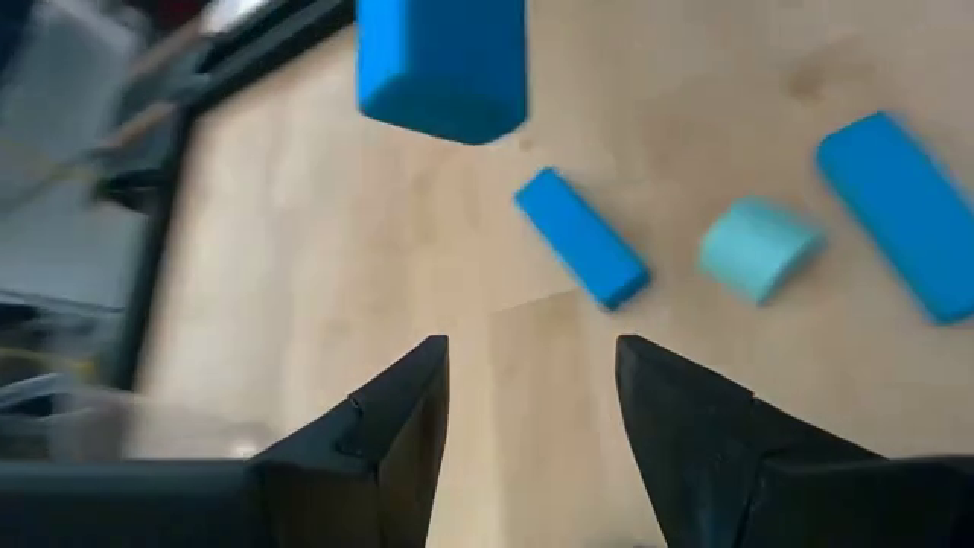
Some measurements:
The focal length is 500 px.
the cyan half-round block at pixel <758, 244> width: 3.2 cm.
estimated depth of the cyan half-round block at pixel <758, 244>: 18.1 cm.
